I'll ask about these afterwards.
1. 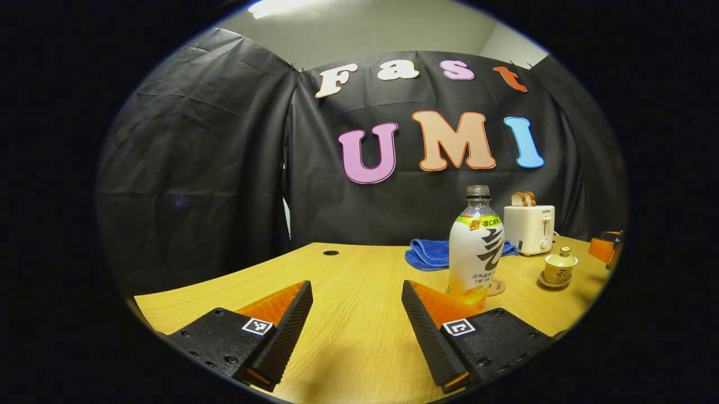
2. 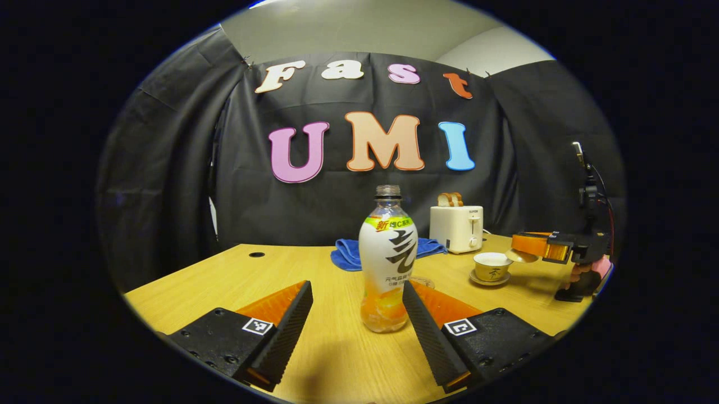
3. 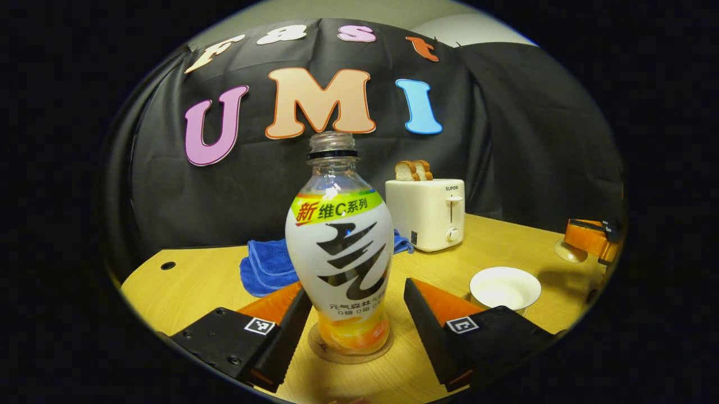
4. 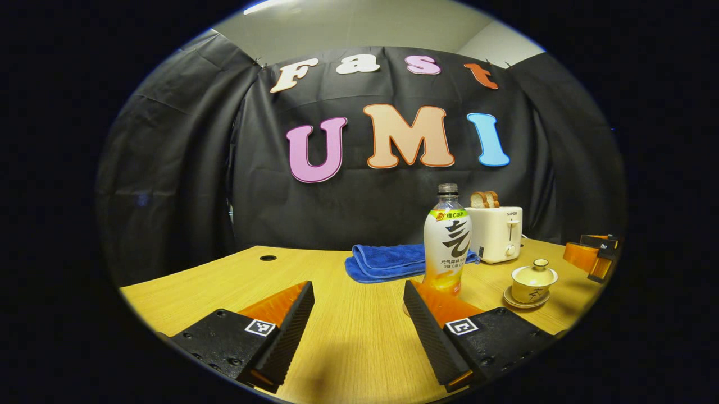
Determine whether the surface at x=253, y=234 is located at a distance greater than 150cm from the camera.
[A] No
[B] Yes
A
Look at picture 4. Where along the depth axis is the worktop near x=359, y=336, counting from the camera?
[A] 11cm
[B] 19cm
B
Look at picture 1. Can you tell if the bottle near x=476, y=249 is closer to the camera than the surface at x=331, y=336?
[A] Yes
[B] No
A
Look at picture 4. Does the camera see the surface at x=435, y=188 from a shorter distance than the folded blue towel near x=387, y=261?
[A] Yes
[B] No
B
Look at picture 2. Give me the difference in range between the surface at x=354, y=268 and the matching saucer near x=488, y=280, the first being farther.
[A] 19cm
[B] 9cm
A
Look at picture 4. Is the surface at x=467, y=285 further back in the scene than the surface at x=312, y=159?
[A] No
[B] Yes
A
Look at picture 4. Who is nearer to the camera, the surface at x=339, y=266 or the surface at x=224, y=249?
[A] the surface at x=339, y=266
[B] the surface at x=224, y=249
A
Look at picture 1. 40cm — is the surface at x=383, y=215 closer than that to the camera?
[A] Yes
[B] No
B
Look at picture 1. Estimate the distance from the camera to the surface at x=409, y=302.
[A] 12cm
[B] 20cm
A
